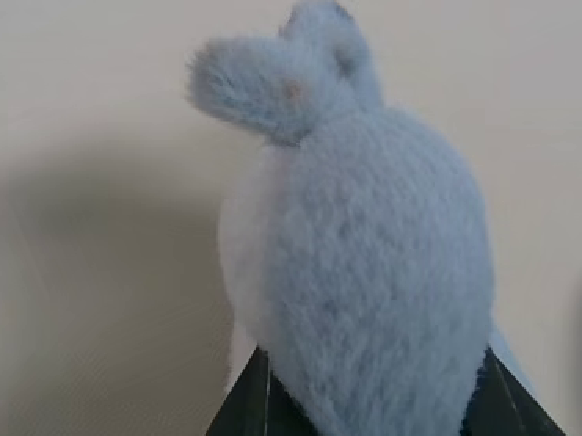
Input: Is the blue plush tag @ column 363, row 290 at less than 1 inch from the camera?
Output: No
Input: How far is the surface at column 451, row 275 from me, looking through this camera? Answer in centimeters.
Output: 6.4 centimeters
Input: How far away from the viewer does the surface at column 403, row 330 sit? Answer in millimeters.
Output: 61 millimeters
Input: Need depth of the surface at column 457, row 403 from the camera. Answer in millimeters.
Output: 63 millimeters
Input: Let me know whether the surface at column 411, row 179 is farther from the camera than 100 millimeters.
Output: No
